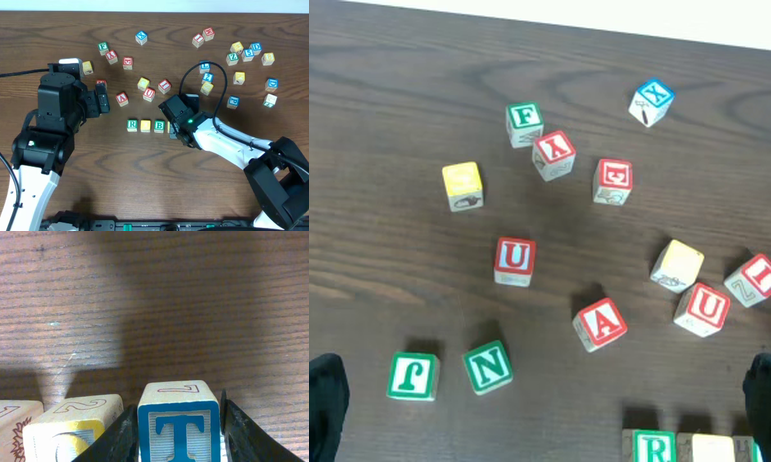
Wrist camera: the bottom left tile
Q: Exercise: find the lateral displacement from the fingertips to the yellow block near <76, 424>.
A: Close to 3.6cm left.
